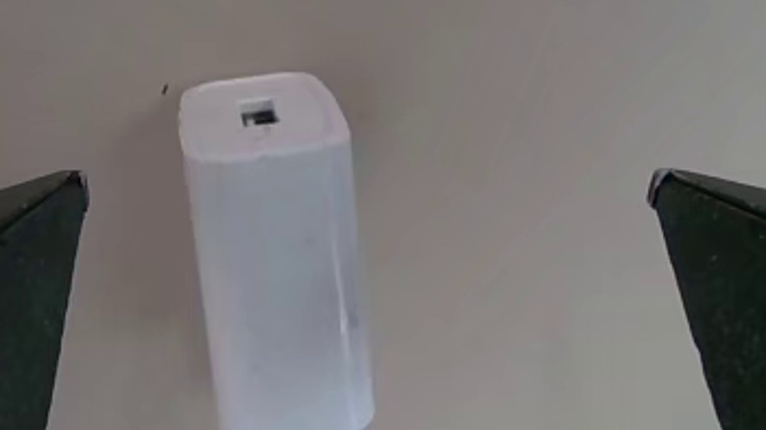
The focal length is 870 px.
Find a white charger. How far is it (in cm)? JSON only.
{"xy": [269, 263], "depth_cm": 11.5}
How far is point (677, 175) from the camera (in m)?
0.100
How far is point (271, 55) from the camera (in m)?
0.136
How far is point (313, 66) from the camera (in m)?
0.137
